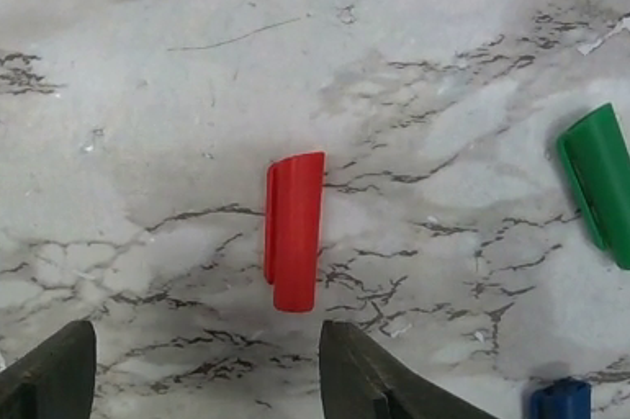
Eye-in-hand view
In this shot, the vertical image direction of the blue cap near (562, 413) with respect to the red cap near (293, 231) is down.
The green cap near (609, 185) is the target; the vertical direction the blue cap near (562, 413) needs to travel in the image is up.
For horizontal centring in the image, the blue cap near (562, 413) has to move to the left.
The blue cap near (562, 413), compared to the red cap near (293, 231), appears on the right side in the image.
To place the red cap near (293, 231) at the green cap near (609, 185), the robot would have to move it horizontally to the right in the image.
